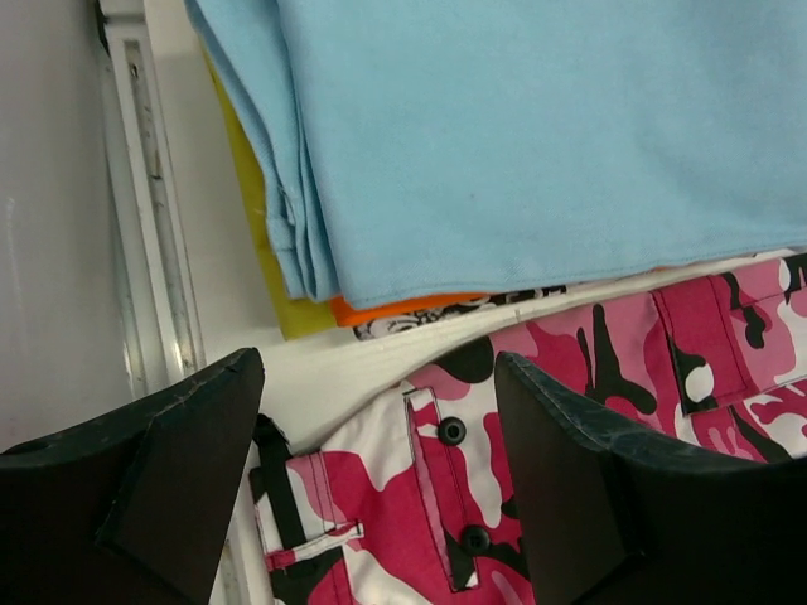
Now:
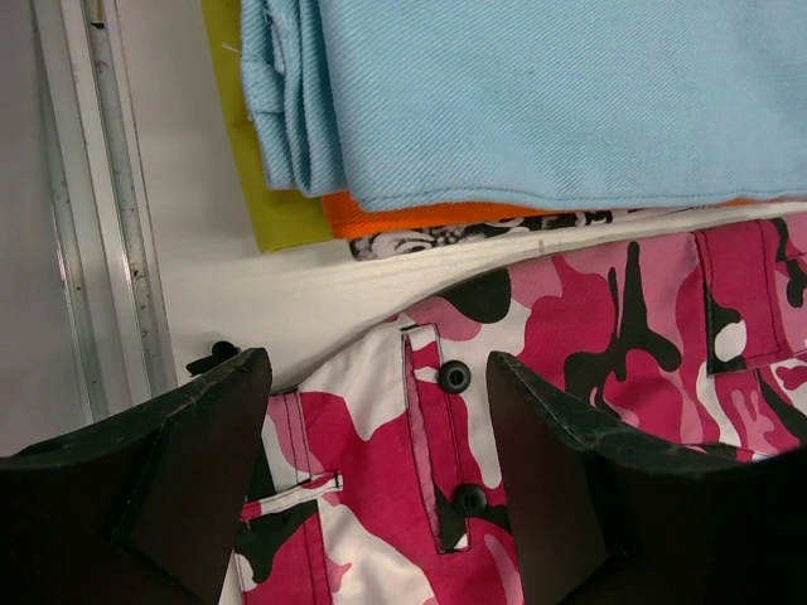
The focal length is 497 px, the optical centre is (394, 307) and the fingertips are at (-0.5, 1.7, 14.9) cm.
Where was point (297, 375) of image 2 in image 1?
[320, 438]
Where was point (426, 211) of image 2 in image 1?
[401, 304]
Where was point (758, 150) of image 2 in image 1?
[668, 229]
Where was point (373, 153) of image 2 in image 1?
[357, 270]
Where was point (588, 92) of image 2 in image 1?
[518, 204]
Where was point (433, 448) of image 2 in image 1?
[439, 495]
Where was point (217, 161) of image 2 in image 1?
[249, 271]
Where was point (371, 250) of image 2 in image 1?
[369, 332]
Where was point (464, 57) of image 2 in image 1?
[420, 193]
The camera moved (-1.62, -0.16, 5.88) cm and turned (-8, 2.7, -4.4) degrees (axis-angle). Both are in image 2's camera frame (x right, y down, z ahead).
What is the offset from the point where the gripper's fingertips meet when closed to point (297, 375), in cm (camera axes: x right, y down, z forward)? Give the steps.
Match in image 1: (320, 438)
Lens distortion: small
Corrected for the turn = (320, 438) rotated by (8, -2.7, 4.4) degrees = (291, 360)
Shift in y = 360 − 375 = -15 px
Pixels from centre = 360 − 307 = 53 px
Depth = (focal length × move down − pixels from centre × move ahead) ÷ shift = (497 × (-0.16) − 53 × 5.88) ÷ (-15) = (-79.52 − 311.64) ÷ (-15) = -391.16 ÷ (-15) = 26.1 cm
Right of the camera = (x − centre x) × depth ÷ focal length = (297 − 394) × 26.1 ÷ 497 = -5.1 cm
Down from the camera = (y − centre y) × depth ÷ focal length = (375 − 307) × 26.1 ÷ 497 = 3.6 cm
Offset = (right, down, depth) − fingertips = (-5.1, 3.6, 26.1) − (-0.5, 1.7, 14.9) = (-4.6, 1.9, 11.2) cm
Would the fingertips close on that exact spot? no
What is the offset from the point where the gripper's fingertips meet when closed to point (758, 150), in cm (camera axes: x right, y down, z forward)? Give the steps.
Match in image 1: (668, 229)
Lens distortion: small
Corrected for the turn = (668, 229) rotated by (8, -2.7, 4.4) degrees = (653, 180)
Shift in x = 653 − 758 = -105 px
Pixels from centre = 653 − 394 = 259 px
Depth = (focal length × move right − pixels from centre × move ahead) ÷ shift = (497 × (-1.62) − 259 × 5.88) ÷ (-105) = (-805.14 − 1522.92) ÷ (-105) = -2328.06 ÷ (-105) = 22.2 cm
Right of the camera ≈ 16.6 cm
Down from the camera ≈ -7.1 cm
Offset = (right, down, depth) − fingertips = (16.6, -7.1, 22.2) − (-0.5, 1.7, 14.9) = (17.1, -8.8, 7.3) cm
Would the fingertips close on that exact spot? no
